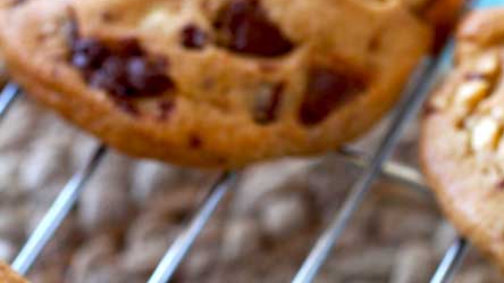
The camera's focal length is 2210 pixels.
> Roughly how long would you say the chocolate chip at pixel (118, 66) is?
0.8 in
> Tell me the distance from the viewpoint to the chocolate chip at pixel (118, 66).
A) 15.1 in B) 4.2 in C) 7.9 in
A
